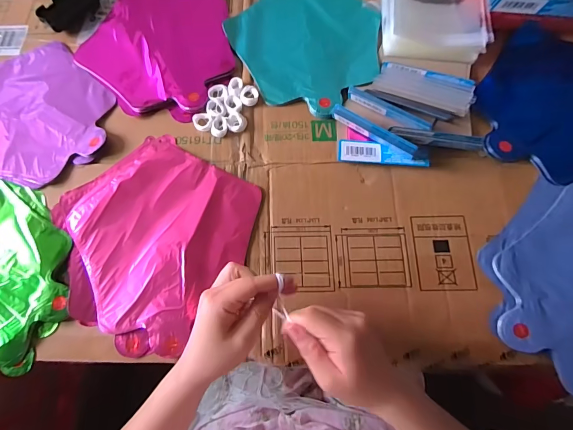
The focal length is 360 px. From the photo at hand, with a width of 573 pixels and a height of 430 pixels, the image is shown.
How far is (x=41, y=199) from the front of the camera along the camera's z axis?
44.9cm

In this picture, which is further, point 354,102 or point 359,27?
point 359,27

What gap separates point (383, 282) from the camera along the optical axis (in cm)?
44.2

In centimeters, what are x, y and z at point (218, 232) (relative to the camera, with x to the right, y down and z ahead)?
(-8.6, 2.2, 44.2)

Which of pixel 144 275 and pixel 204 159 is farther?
pixel 204 159

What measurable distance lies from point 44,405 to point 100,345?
534 mm

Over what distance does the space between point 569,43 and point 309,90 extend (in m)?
0.425

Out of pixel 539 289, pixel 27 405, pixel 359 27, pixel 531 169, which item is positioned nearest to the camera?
pixel 539 289

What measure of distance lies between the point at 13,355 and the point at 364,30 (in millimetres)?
644

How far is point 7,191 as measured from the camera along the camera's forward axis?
0.445 metres

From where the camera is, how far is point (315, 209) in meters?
0.463

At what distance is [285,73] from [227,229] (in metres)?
0.246

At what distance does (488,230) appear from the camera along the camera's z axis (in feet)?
1.536

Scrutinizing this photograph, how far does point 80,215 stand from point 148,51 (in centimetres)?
27.1

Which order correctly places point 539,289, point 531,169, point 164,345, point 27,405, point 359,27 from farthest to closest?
point 27,405
point 359,27
point 531,169
point 539,289
point 164,345

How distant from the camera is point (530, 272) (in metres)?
0.443

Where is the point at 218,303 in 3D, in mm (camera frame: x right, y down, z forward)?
(-59, 76, 303)

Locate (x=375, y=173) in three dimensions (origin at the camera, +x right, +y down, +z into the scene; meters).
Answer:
(0.115, -0.054, 0.481)

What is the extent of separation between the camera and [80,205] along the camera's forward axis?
447 mm

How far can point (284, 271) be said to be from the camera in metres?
0.439

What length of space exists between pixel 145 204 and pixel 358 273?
0.928ft

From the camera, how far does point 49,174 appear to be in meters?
0.456

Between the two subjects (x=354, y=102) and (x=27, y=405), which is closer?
(x=354, y=102)
